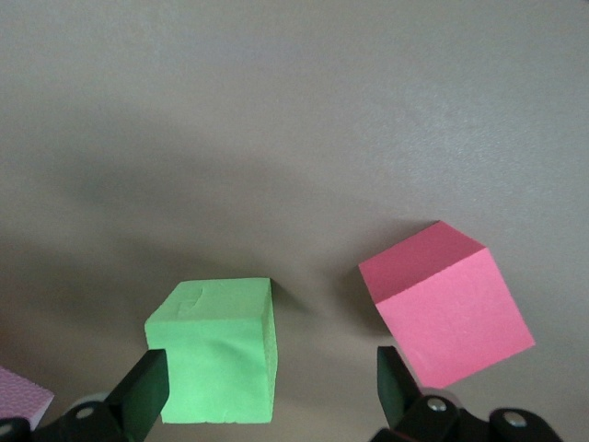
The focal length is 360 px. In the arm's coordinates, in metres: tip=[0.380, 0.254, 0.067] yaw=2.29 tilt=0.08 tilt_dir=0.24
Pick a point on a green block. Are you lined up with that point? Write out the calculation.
Green block: at (217, 350)
Going straight down, the gripper lands at: (282, 292)
Offset right in the picture ≈ -0.029 m
Offset up in the picture ≈ -0.007 m
Picture right, in the arm's axes = (cos(yaw), sin(yaw)) = (cos(2.29), sin(2.29)) = (-0.659, 0.752)
Picture up, in the arm's axes = (-sin(yaw), cos(yaw)) = (-0.752, -0.659)
Move = offset right · picture right + offset up · picture up = -0.029 · (-0.659, 0.752) + (-0.007) · (-0.752, -0.659) = (0.024, -0.017) m
Goal = tip + move = (0.380, 0.254) + (0.024, -0.017) = (0.404, 0.237) m
Length of the move = √(0.024² + (-0.017)²) = 0.029 m
Lined up (within 0.02 m)? 0.029 ≥ 0.02, so no
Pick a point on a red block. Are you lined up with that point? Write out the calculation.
Red block: at (446, 304)
Going straight down, the gripper lands at: (282, 292)
Offset right in the picture ≈ 0.085 m
Offset up in the picture ≈ 0.016 m (measured parallel to the ground, though from here the point appears below the landing spot)
Picture right, in the arm's axes = (cos(yaw), sin(yaw)) = (cos(2.29), sin(2.29)) = (-0.659, 0.752)
Picture up, in the arm's axes = (-sin(yaw), cos(yaw)) = (-0.752, -0.659)
Move = offset right · picture right + offset up · picture up = 0.085 · (-0.659, 0.752) + 0.016 · (-0.752, -0.659) = (-0.068, 0.053) m
Goal = tip + move = (0.380, 0.254) + (-0.068, 0.053) = (0.312, 0.307) m
Length of the move = √((-0.068)² + 0.053²) = 0.086 m
Lined up (within 0.02 m)? 0.086 ≥ 0.02, so no
